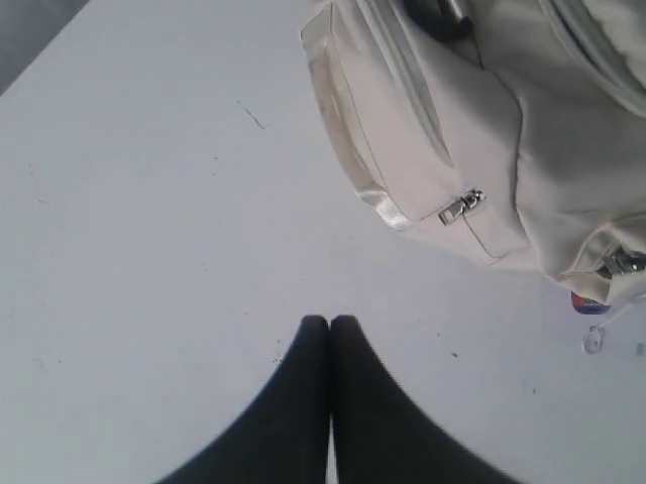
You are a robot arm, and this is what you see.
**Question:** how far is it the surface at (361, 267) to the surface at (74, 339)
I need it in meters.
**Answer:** 0.302 meters

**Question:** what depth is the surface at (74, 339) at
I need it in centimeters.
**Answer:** 50.0 centimeters

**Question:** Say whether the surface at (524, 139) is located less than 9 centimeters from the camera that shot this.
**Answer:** no

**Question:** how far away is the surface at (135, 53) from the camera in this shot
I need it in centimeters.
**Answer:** 54.2 centimeters

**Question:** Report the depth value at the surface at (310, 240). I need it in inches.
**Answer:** 17.3 inches

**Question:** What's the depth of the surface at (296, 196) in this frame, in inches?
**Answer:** 17.8 inches

